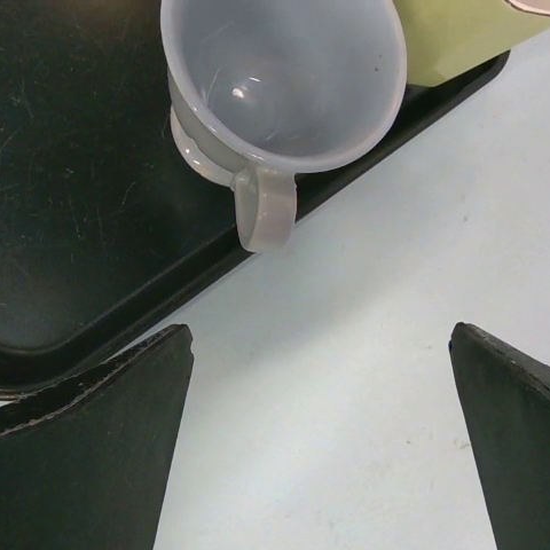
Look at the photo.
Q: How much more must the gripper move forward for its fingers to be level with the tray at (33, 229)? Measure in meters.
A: 0.071m
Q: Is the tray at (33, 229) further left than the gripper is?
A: yes
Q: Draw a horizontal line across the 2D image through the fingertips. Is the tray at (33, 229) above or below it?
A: above
